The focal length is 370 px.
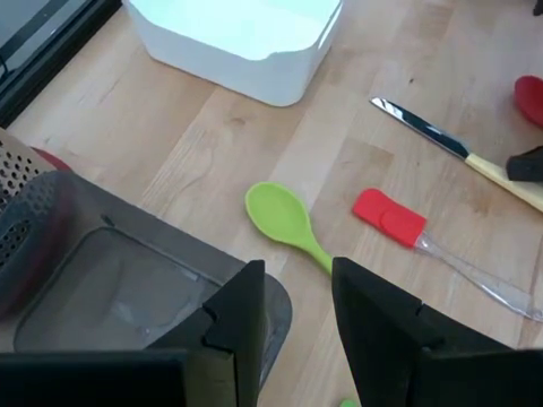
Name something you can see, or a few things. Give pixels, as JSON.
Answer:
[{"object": "white tray", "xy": [235, 41]}]

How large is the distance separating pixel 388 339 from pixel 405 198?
27.4cm

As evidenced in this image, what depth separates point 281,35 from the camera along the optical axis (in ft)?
1.30

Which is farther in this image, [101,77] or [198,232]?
[101,77]

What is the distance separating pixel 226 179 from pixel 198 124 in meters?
0.07

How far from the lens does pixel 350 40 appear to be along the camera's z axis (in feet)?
1.31

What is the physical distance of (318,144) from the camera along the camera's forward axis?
0.34 m

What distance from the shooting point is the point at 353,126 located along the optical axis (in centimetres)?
35.4

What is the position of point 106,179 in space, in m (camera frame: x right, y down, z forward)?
(-0.149, -0.022, 0.326)

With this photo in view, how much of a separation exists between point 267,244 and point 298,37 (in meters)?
0.23

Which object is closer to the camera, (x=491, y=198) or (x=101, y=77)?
(x=491, y=198)

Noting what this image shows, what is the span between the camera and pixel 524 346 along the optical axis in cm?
27.5

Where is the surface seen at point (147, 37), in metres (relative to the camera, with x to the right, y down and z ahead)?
(-0.121, -0.161, 0.352)

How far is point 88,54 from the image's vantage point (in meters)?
0.38

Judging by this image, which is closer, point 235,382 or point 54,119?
point 235,382

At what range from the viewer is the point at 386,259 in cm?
30.1

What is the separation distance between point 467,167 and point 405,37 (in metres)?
0.16

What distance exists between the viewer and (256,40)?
392 mm
